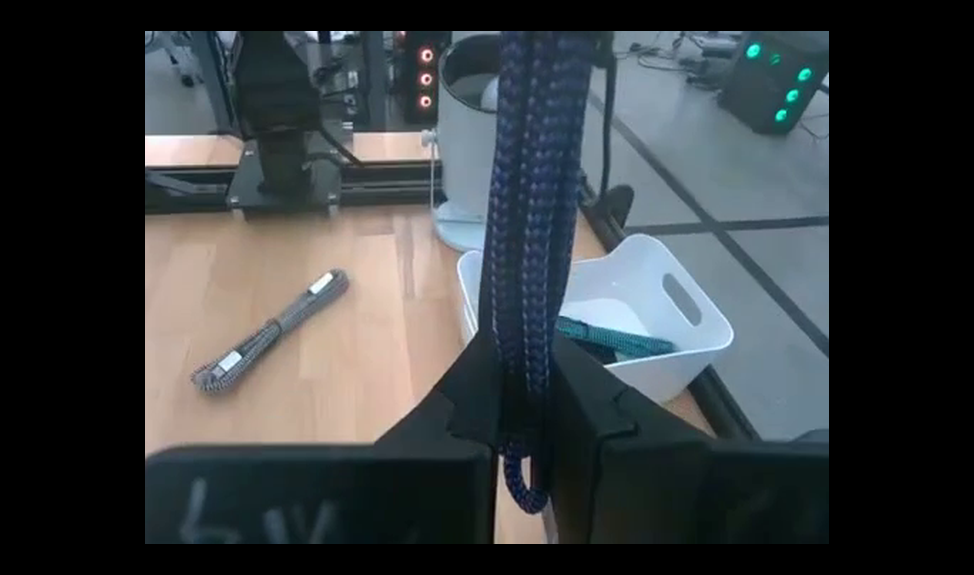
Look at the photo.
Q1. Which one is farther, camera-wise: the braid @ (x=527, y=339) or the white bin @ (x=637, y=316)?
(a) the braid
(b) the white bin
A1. b

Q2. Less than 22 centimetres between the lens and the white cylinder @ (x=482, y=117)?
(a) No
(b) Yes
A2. a

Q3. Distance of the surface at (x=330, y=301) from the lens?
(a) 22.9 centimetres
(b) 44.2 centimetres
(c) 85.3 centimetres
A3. b

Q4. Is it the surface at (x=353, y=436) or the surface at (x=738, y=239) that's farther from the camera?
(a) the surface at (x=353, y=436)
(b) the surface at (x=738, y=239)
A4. b

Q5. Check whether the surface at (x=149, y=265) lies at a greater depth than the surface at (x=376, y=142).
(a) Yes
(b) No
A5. b

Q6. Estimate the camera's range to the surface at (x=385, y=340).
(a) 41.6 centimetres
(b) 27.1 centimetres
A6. a

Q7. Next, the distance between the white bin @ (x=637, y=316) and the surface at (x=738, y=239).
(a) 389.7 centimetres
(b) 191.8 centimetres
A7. b

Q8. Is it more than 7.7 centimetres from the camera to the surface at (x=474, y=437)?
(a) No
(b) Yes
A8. a

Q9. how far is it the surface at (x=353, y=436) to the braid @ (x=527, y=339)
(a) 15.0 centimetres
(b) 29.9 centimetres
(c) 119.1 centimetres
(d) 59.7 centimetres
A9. b

